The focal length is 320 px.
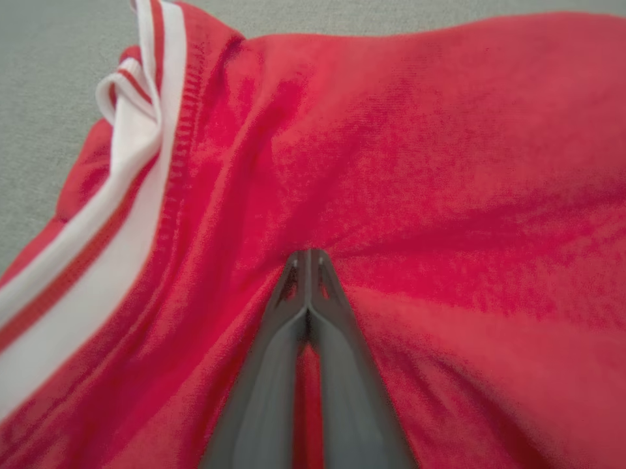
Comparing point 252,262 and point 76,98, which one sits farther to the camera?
point 76,98

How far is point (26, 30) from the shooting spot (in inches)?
9.27

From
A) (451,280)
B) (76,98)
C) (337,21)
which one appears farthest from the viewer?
(337,21)

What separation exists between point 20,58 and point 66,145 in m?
0.132

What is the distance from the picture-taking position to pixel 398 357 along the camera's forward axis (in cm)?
8.5

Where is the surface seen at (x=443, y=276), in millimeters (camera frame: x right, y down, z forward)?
(38, 12, 95)

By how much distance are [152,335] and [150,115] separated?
69 mm

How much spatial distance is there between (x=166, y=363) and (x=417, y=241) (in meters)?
0.080

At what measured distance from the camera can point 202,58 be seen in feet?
0.352

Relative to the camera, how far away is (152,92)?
101mm

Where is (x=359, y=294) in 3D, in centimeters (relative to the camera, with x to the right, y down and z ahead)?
(1.3, 1.8, 9.5)

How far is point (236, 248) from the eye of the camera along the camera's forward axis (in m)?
0.101

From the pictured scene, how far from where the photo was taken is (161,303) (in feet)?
0.301

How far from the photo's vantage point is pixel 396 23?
177 mm

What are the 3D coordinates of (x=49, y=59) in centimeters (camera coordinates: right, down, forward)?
(-17.3, -11.5, 19.6)

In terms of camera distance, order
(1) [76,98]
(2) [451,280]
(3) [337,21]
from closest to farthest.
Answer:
(2) [451,280] < (1) [76,98] < (3) [337,21]

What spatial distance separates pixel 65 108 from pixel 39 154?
0.110ft

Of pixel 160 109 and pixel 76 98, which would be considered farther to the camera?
pixel 76 98

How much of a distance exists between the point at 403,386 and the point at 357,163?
0.065 meters

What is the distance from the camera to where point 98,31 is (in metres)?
0.211

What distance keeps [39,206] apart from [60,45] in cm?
15.7

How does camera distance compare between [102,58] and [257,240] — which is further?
[102,58]

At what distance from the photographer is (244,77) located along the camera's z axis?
11.2cm
